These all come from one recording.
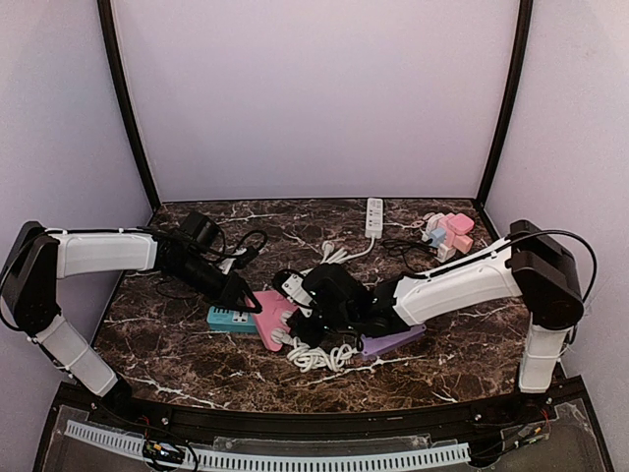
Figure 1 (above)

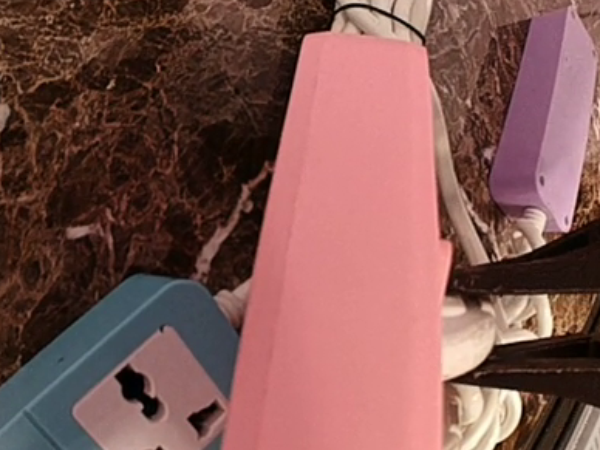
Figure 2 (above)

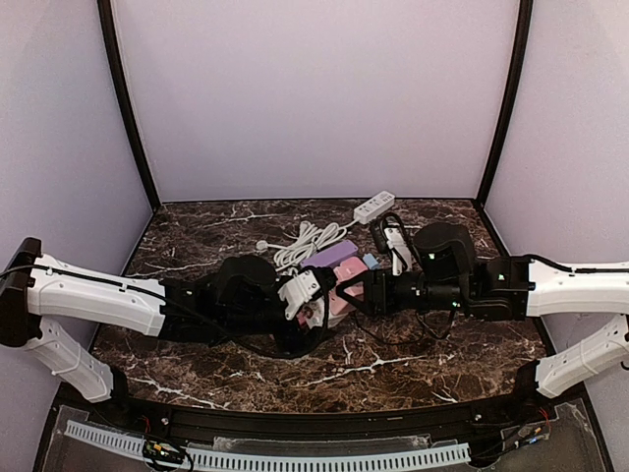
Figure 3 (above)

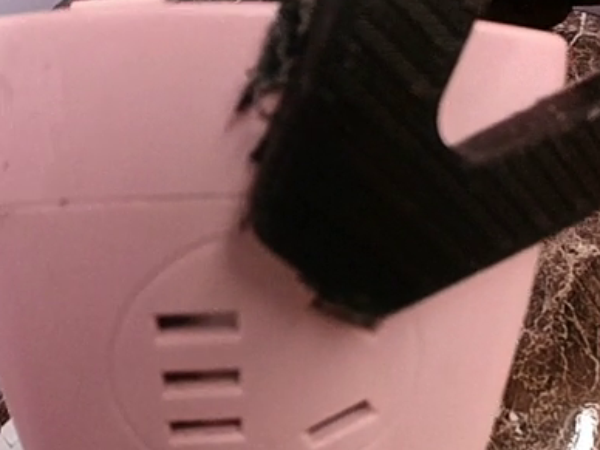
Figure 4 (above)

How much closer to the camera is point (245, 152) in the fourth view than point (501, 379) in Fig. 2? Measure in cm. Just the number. 9.3
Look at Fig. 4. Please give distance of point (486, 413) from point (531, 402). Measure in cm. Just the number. 22.1
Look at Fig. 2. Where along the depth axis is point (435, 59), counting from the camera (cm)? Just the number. 25.2
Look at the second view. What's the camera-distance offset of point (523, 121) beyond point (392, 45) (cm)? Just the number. 15.4
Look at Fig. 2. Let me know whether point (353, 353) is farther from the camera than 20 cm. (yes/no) No
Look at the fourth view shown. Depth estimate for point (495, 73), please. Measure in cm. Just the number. 4.2
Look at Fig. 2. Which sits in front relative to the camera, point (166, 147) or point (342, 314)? point (342, 314)
